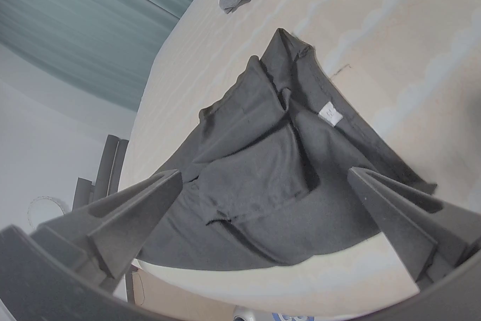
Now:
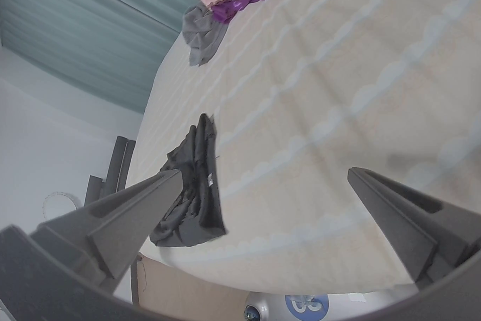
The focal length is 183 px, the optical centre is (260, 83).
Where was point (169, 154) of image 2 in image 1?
[204, 112]
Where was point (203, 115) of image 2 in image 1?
[280, 32]
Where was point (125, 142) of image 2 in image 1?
[117, 141]
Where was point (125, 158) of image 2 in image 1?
[116, 161]
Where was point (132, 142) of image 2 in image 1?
[124, 140]
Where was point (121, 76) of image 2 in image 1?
[114, 69]
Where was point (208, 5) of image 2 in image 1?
out of view
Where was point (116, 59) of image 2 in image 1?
[110, 49]
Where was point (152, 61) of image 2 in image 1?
[149, 51]
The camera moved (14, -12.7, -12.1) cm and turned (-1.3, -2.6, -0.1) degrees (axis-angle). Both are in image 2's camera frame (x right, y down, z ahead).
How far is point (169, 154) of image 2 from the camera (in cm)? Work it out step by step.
In image 1: (204, 112)
Lens distortion: too large to triangulate
Depth ≈ 37.5 cm
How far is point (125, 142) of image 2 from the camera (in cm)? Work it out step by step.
In image 1: (117, 141)
Lens distortion: too large to triangulate
Depth ≈ 216.6 cm
